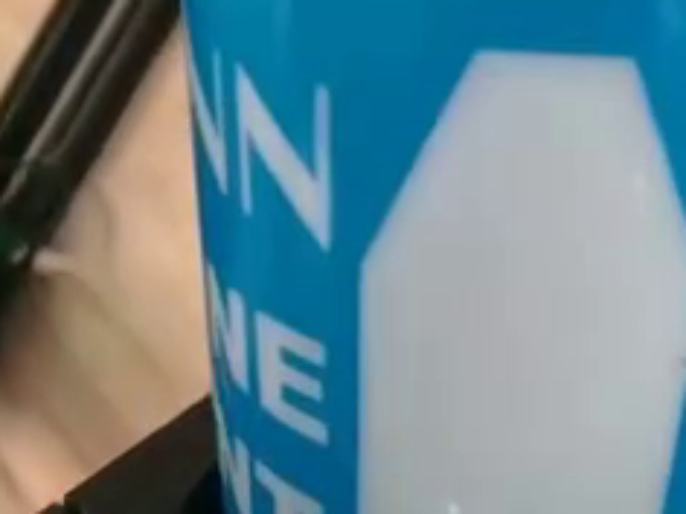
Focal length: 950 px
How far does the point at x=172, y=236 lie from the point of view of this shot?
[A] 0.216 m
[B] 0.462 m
[B]
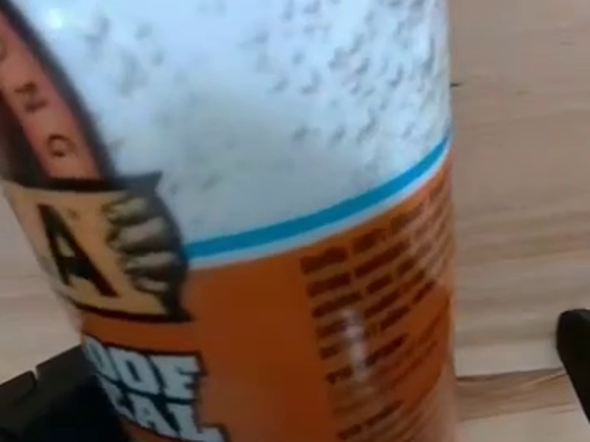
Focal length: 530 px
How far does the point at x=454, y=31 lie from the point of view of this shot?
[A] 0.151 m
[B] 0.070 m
[B]
